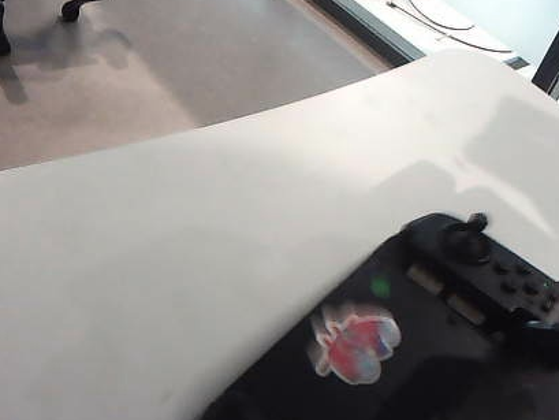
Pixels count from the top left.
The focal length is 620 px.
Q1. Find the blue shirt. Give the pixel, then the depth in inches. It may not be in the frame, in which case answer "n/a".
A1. n/a

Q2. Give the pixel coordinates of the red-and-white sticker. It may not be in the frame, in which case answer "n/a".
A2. 353,341

